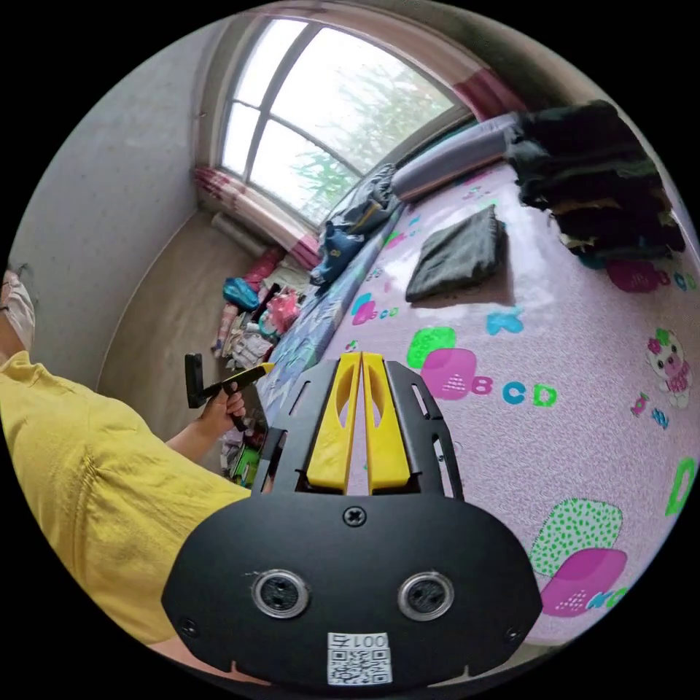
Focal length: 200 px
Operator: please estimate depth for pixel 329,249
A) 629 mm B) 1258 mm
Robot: B)
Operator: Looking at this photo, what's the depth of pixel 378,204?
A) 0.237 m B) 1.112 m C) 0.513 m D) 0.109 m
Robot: B)
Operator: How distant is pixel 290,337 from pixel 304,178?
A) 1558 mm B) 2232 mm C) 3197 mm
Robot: B)
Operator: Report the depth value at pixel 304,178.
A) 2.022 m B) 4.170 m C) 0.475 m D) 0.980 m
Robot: A)
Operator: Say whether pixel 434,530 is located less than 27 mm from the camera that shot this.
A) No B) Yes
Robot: A)
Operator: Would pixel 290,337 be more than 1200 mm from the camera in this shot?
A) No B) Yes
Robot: B)
